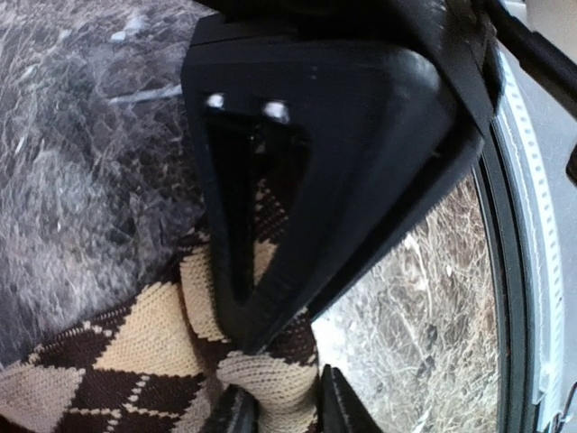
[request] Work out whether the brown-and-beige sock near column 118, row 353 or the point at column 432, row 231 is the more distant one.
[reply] point at column 432, row 231
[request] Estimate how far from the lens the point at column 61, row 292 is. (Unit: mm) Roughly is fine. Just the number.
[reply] 81
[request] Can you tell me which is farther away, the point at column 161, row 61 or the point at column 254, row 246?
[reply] point at column 161, row 61
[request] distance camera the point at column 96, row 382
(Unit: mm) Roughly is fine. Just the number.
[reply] 75
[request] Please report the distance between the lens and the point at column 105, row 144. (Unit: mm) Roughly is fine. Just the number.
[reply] 92
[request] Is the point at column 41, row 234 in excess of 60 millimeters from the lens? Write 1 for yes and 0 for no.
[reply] 1
